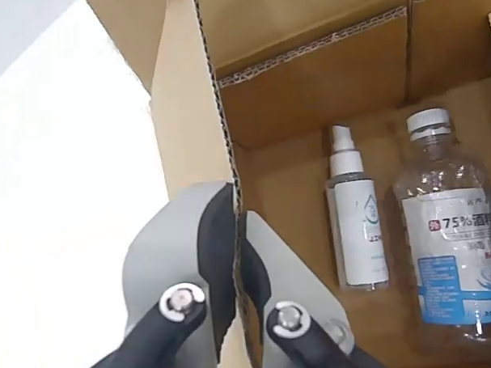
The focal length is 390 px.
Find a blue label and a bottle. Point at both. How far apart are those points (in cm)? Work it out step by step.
Blue label: at (446, 303), depth ≈ 25.8 cm
Bottle: at (443, 194), depth ≈ 26.4 cm
Difference in the image plane ≈ 7.4 cm
Depth difference = 26.4 - 25.8 = 0.6 cm
Distance = √(difference in the image plane² + depth difference²) = √(7.4² + 0.6²) = 7.4 cm
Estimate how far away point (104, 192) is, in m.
0.449
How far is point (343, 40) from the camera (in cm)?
20.9
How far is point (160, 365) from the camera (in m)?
0.080
